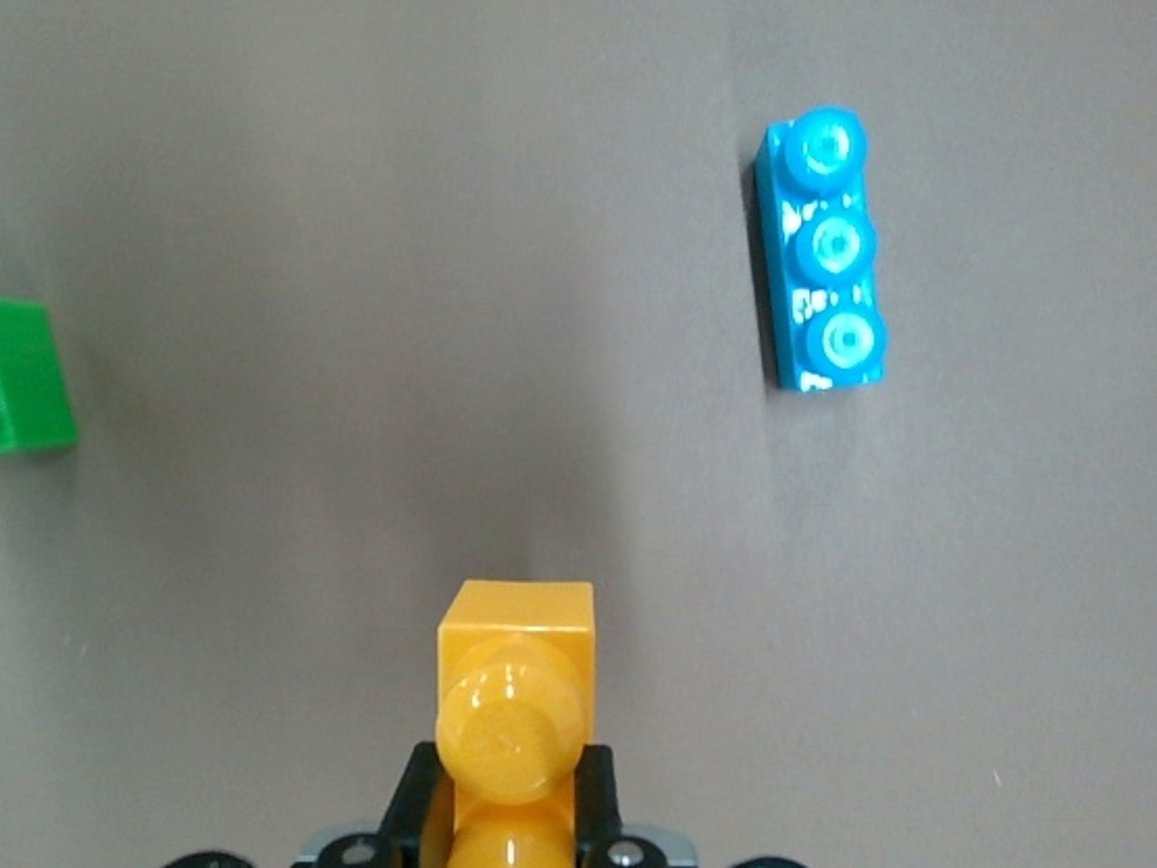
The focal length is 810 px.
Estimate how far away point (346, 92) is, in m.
0.331
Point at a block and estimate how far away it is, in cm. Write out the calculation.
Location: (820, 244)
Opposite edges: (806, 114), (835, 388)
Size in pixels = sqrt((835 - 806)^2 + (388 - 114)^2) = 276 px
True size: about 9.3 cm
Distance from the camera = focal length * true size / size in pixels = 810 * 9.3 / 276 = 27.3 cm
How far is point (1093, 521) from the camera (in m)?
0.316
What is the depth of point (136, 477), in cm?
36.6
